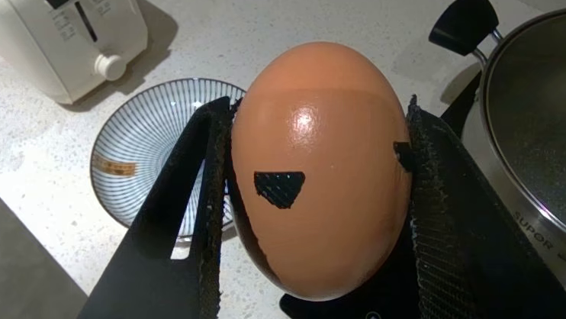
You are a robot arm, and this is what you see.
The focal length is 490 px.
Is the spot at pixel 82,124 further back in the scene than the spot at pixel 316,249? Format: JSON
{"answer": true}
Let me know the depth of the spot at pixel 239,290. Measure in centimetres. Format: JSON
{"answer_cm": 43.1}
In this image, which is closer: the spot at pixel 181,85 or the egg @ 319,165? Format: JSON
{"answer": "egg @ 319,165"}
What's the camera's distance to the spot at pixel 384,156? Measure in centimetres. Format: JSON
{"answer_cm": 9.6}
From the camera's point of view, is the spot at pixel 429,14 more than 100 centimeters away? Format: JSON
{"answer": false}
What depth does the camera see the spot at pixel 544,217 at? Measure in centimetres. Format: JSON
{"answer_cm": 32.4}
